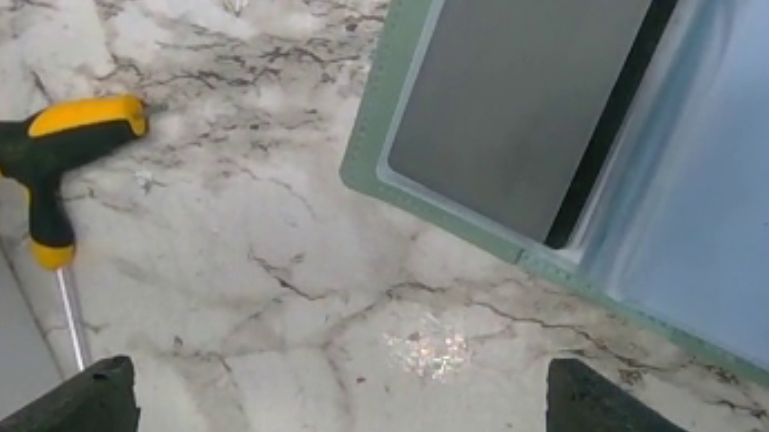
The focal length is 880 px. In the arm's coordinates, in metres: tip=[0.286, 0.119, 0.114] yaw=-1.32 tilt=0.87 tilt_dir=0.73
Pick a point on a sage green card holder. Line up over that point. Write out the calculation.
Sage green card holder: pixel (763, 119)
Going straight down, the gripper lands at: (534, 291)
Gap right in the image ≈ 0.056 m
Gap up in the image ≈ 0.045 m
Image right, in the arm's axes = (cos(yaw), sin(yaw)) = (cos(-1.32), sin(-1.32)) = (0.248, -0.969)
Image up, in the arm's axes = (-sin(yaw), cos(yaw)) = (0.969, 0.248)
Move = gap right × image right + gap up × image up = 0.056 × (0.248, -0.969) + 0.045 × (0.969, 0.248) = (0.057, -0.043) m
New position = tip + move = (0.286, 0.119) + (0.057, -0.043) = (0.343, 0.076) m
Distance to move = √(0.057² + (-0.043)²) = 0.071 m
Already lined up (within 0.02 m)? 0.071 ≥ 0.02, so no
